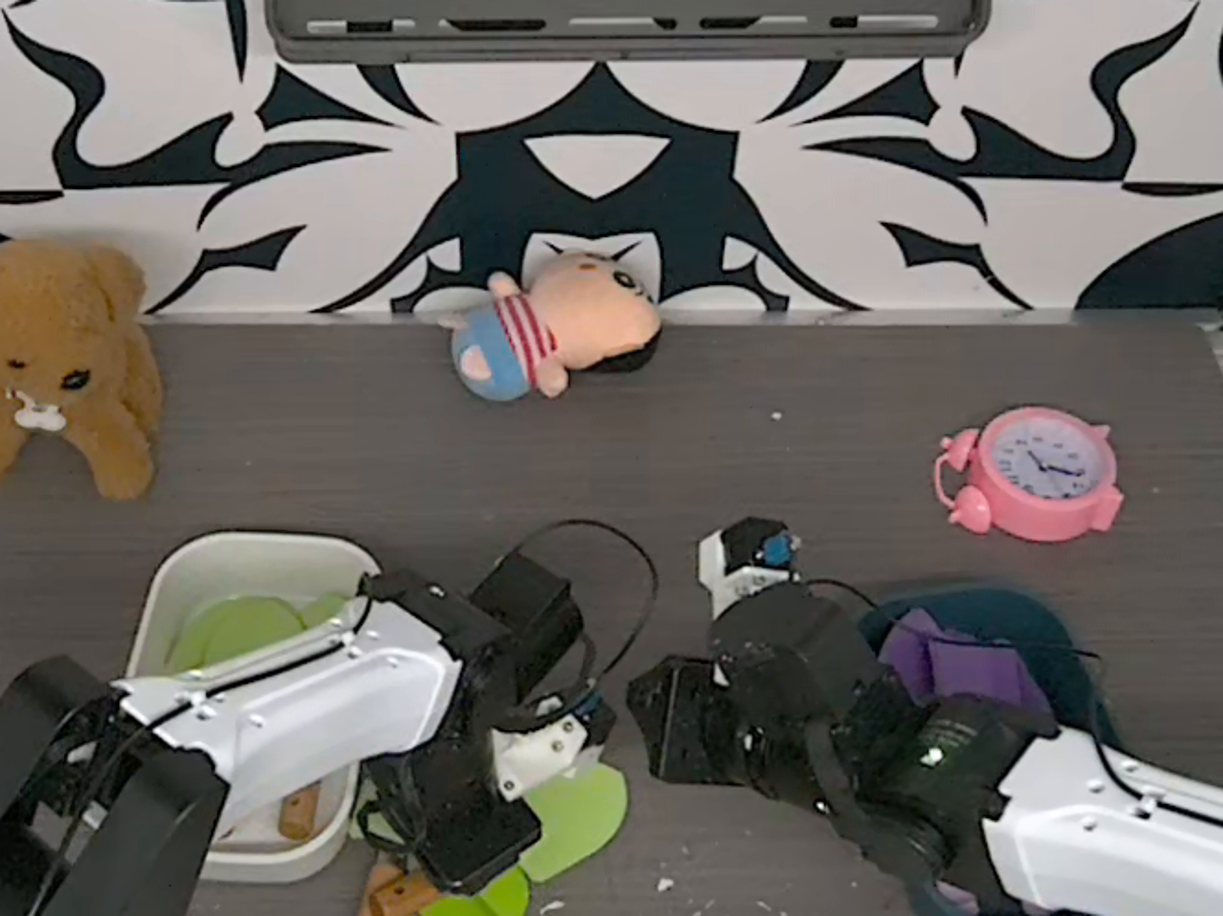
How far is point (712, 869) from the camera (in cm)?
91.4
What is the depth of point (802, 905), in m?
0.902
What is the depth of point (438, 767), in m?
0.628
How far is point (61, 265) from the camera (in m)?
0.989
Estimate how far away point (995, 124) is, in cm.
113.2
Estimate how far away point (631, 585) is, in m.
0.783
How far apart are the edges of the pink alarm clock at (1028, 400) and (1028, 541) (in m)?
0.113
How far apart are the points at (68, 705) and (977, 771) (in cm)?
38.3
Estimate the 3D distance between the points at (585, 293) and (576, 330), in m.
0.033
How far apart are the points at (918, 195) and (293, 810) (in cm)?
84.4
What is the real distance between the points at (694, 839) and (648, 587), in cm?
24.3
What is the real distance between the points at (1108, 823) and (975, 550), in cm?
56.0
